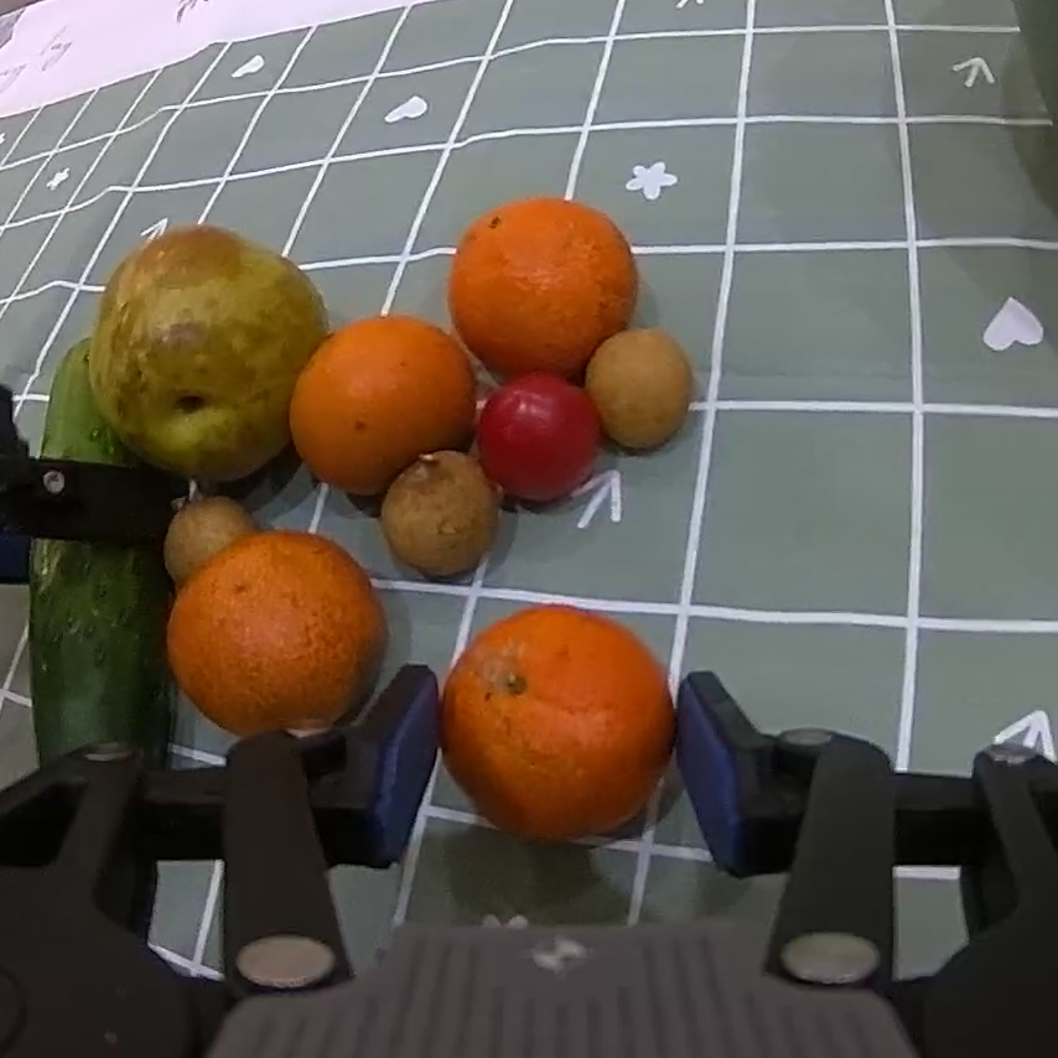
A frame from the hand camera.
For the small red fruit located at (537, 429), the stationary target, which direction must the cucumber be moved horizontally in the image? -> right
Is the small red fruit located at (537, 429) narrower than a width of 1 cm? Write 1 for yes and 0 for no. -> 0
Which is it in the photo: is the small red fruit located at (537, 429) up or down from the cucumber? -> up
